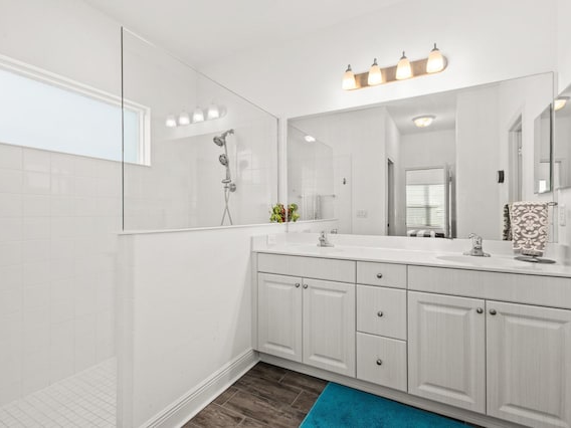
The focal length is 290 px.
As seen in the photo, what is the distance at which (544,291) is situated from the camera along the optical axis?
4.41ft

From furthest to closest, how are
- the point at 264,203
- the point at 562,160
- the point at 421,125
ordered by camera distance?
the point at 264,203, the point at 421,125, the point at 562,160

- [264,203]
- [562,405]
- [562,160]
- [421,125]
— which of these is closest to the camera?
[562,405]

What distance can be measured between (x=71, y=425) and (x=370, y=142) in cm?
259

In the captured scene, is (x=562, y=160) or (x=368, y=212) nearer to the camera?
(x=562, y=160)

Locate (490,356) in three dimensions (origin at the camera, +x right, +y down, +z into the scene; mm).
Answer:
(1010, 703, 1444)

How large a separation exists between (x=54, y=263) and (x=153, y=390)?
1186 mm

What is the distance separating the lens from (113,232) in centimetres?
233

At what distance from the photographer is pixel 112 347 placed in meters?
2.36

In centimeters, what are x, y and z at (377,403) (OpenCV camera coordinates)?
(54, 110, 170)

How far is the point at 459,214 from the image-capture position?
1950 millimetres

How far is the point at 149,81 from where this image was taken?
1.48 meters

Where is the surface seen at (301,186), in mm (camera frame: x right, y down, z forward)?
(136, -244, 2575)

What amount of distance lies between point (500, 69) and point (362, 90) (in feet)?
2.88

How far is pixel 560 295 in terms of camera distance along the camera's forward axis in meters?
1.32

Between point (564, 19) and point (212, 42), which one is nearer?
point (564, 19)

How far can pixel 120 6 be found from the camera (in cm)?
217

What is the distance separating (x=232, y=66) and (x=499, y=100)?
228 centimetres

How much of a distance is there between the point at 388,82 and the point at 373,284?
1.49 metres

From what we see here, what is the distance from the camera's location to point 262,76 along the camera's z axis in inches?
108

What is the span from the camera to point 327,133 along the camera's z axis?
2451mm

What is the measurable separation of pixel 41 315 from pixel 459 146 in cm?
297

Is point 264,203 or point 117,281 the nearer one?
point 117,281
